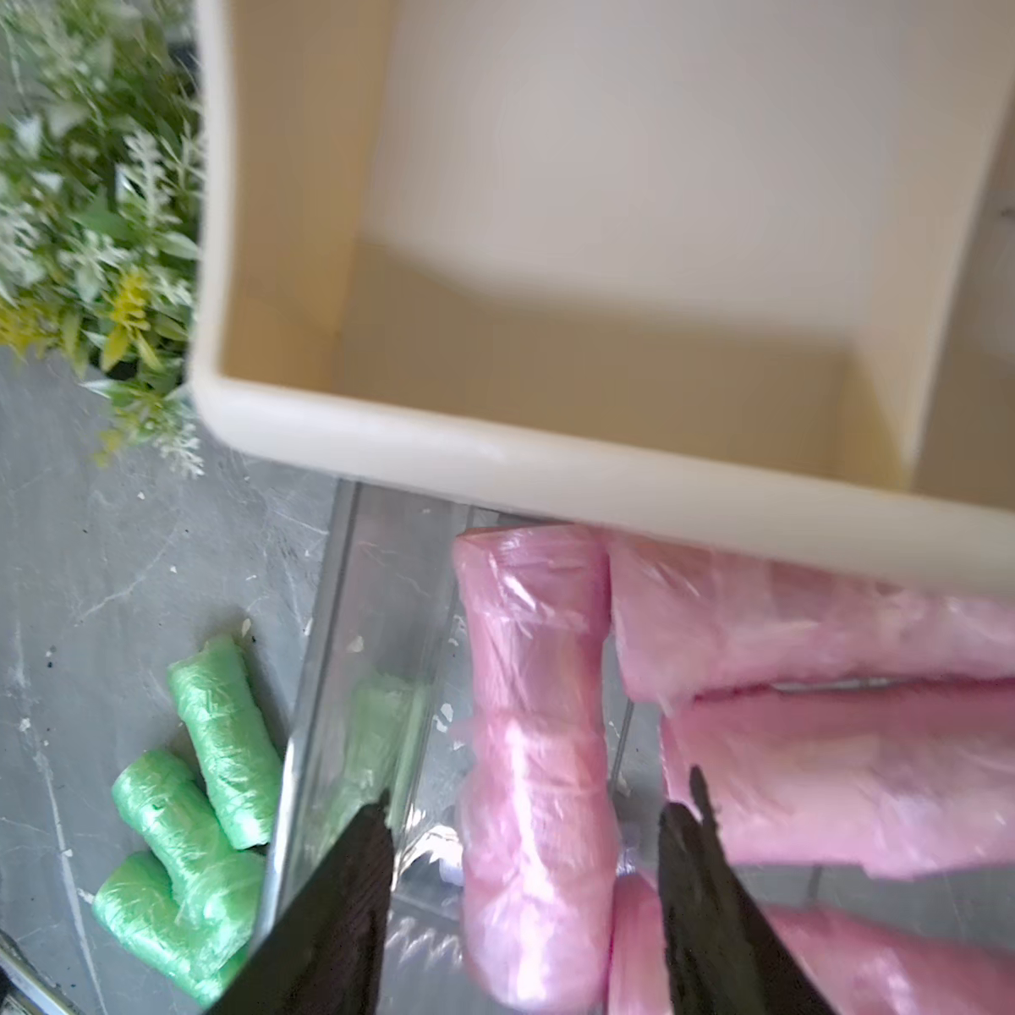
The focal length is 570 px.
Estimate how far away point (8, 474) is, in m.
0.38
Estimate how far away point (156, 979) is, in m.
0.35
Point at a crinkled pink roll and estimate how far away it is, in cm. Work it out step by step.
Pixel: (908, 780)
Edge pixels: (961, 683), (965, 867)
Span in the image = √((965 - 961)² + (867 - 683)²) = 184 px
Actual span ≈ 3.4 cm
Depth = focal length · actual span / span in the image = 570 · 3.4 / 184 = 10.5 cm
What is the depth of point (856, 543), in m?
0.06
